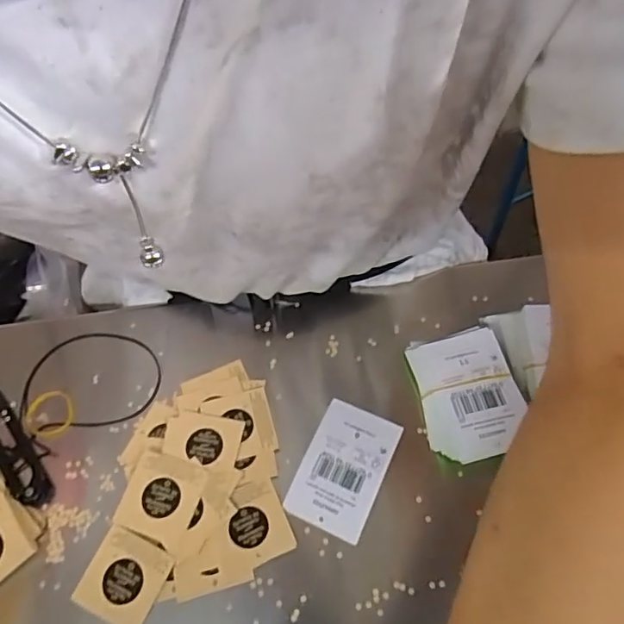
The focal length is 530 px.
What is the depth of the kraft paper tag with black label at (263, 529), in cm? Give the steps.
Edge pixels: (237, 487), (269, 561)
Real size ≈ 4.7 cm
Size in the image = √((269 − 237)² + (561 − 487)²) = 81 px
Depth = focal length × real size / size in the image = 530 × 4.7 / 81 = 30.8 cm
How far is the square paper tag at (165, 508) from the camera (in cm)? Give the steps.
Edge pixels: (180, 458), (145, 537)
Real size ≈ 5.2 cm
Size in the image = √((180 − 145)² + (537 − 458)²) = 86 px
Depth = focal length × real size / size in the image = 530 × 5.2 / 86 = 32.0 cm
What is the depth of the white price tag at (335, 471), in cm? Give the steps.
Edge pixels: (369, 412), (319, 529)
Real size ≈ 7.8 cm
Size in the image = √((369 − 319)² + (529 − 412)²) = 127 px
Depth = focal length × real size / size in the image = 530 × 7.8 / 127 = 32.6 cm
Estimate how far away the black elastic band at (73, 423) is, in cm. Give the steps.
Edge pixels: (23, 389), (162, 375)
Real size ≈ 9.7 cm
Size in the image = √((162 − 23)² + (389 − 375)²) = 140 px
Depth = focal length × real size / size in the image = 530 × 9.7 / 140 = 36.7 cm
